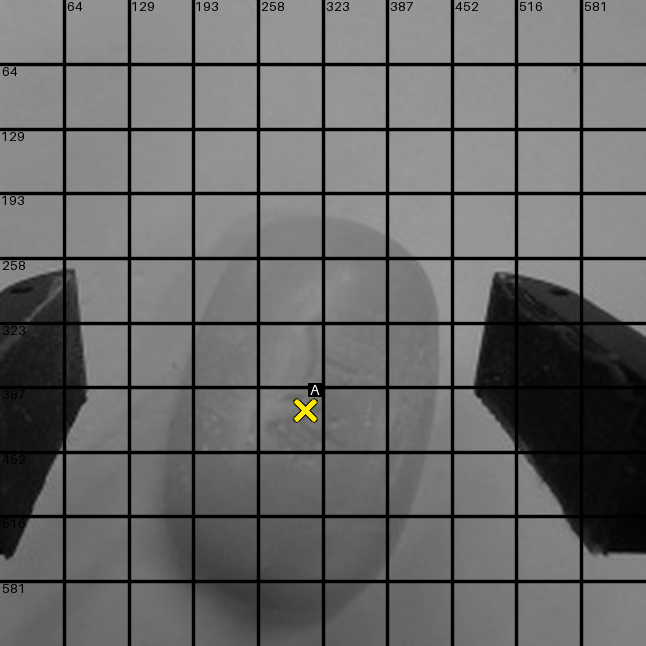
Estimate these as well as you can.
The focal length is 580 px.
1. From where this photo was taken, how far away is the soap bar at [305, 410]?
126 mm.
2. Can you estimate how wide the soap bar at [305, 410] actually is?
58 mm.
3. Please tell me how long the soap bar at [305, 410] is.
91 mm.
